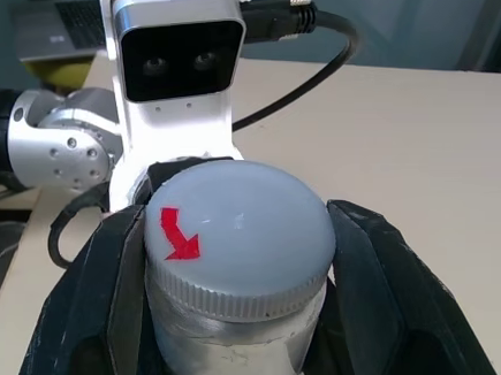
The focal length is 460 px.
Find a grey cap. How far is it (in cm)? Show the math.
Position in the image: (242, 237)
Endpoints: (145, 240), (334, 240)
Span in pixels = 334 - 145 = 189 px
Real span ≈ 4.9 cm
Depth = focal length · real span / span in pixels = 460 · 4.9 / 189 = 11.9 cm
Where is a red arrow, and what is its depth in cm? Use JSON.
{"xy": [186, 249], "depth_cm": 11.2}
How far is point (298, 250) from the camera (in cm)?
11.5
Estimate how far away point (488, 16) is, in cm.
135.2
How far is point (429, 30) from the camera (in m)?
1.361
